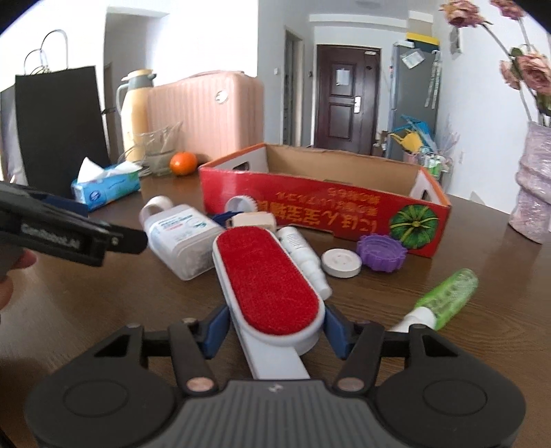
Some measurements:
(1) Along the viewing direction, how far away is the counter near [103, 310]?
Solution: 0.201 m
(2) Is the spot at pixel [109, 96] further away from the camera than the lint brush near [269, 286]? (yes/no)
Solution: yes
(3) Camera-wise, the spot at pixel [413, 88] or the spot at pixel [316, 250], which is closer?
Solution: the spot at pixel [316, 250]
(4) The counter near [103, 310] and the spot at pixel [228, 197]: distance?
Solution: 0.218 m
